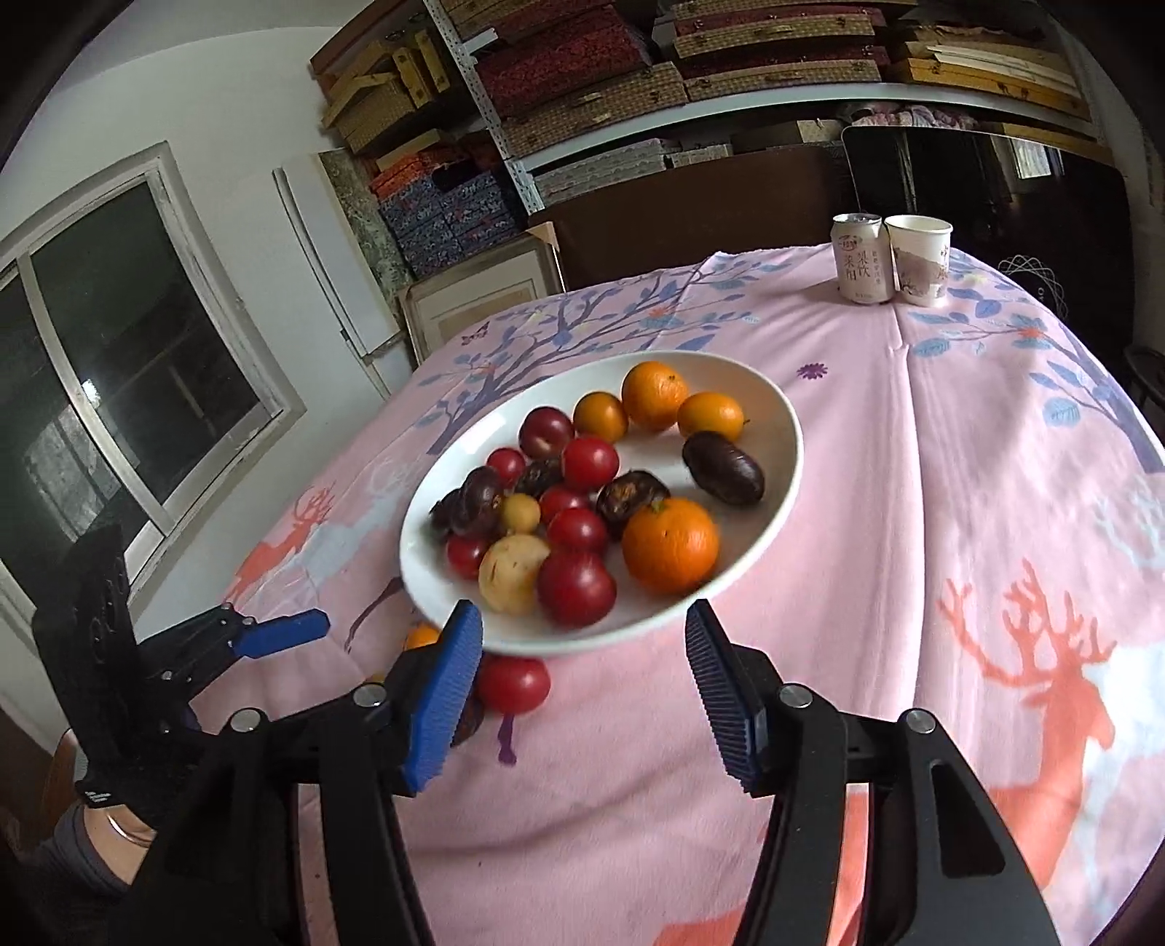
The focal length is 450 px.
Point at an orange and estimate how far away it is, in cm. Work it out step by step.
Position in the image: (669, 540)
Opposite edges: (625, 558), (718, 535)
Apparent span = sqrt((718 - 625)**2 + (558 - 535)**2) = 96 px
True span ~ 4.3 cm
Depth = focal length * true span / apparent span = 450 * 4.3 / 96 = 20.2 cm
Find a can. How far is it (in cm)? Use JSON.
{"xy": [859, 238], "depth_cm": 32.1}
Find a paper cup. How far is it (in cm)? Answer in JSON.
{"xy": [919, 241], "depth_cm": 27.9}
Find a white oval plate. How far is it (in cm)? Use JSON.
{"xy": [770, 438], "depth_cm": 24.0}
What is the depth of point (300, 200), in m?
1.04
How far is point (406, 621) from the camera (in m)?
0.27
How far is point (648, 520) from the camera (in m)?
0.20
